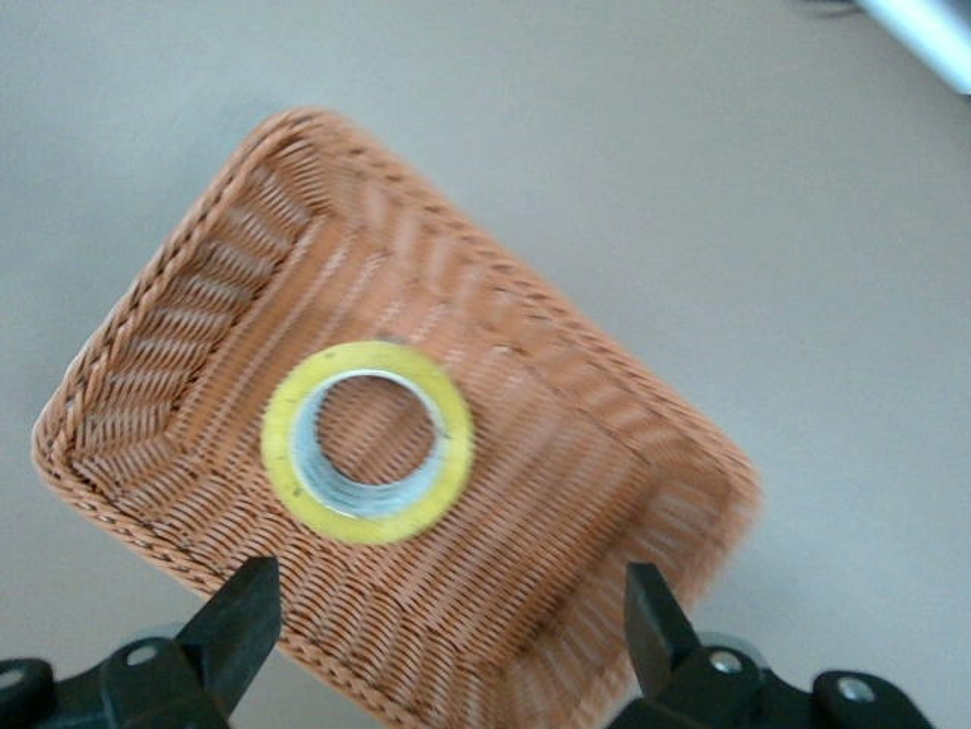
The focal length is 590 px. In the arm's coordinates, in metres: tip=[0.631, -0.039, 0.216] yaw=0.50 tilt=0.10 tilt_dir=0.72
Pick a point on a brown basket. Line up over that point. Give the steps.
Brown basket: at (480, 621)
Spot straight below the gripper: (444, 465)
Gap right in the image: about 0.021 m
Gap up in the image: about -0.118 m
Image right, in the arm's axes = (cos(yaw), sin(yaw)) = (cos(0.50), sin(0.50)) = (0.878, 0.479)
Image up, in the arm's axes = (-sin(yaw), cos(yaw)) = (-0.479, 0.878)
Move = gap right * image right + gap up * image up = 0.021 * (0.878, 0.479) + (-0.118) * (-0.479, 0.878) = (0.075, -0.094) m
Goal = tip + move = (0.631, -0.039) + (0.075, -0.094) = (0.706, -0.133) m
Length of the move = sqrt(0.075^2 + (-0.094)^2) = 0.120 m
Already lined up (within 0.02 m)? 0.120 >= 0.02, so no
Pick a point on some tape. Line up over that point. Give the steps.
Tape: at (345, 509)
Spot straight below the gripper: (444, 465)
Gap right in the image: about -0.056 m
Gap up in the image: about -0.024 m
Image right, in the arm's axes = (cos(yaw), sin(yaw)) = (cos(0.50), sin(0.50)) = (0.878, 0.479)
Image up, in the arm's axes = (-sin(yaw), cos(yaw)) = (-0.479, 0.878)
Move = gap right * image right + gap up * image up = -0.056 * (0.878, 0.479) + (-0.024) * (-0.479, 0.878) = (-0.038, -0.048) m
Goal = tip + move = (0.631, -0.039) + (-0.038, -0.048) = (0.593, -0.087) m
Length of the move = sqrt((-0.038)^2 + (-0.048)^2) = 0.061 m
Already lined up (within 0.02 m)? 0.061 >= 0.02, so no
